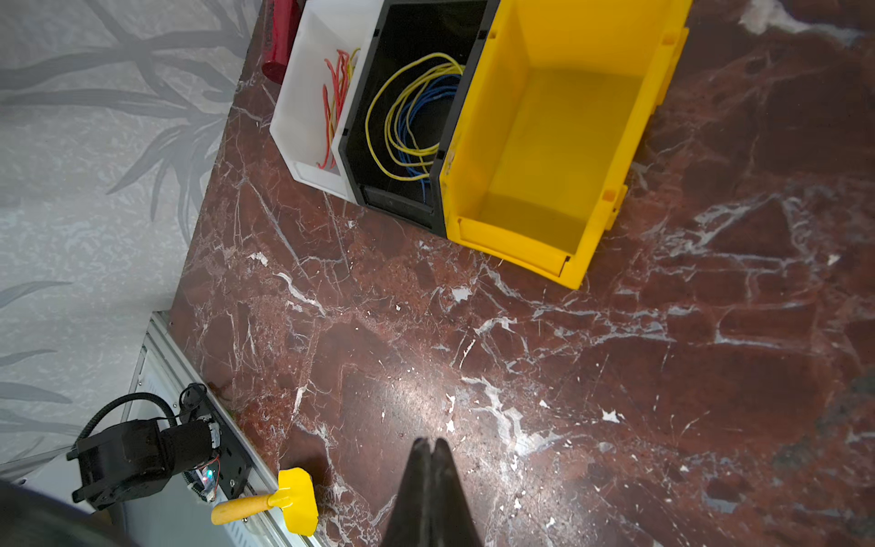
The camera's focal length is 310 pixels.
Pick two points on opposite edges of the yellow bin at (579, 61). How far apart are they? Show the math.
Physical size ≈ 12.3 cm
Edges: (472, 82), (636, 146)
Size in pixels = sqrt((636 - 472)^2 + (146 - 82)^2) = 176 px
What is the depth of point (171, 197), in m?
0.597
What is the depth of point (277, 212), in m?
0.471
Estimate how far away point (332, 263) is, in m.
0.406
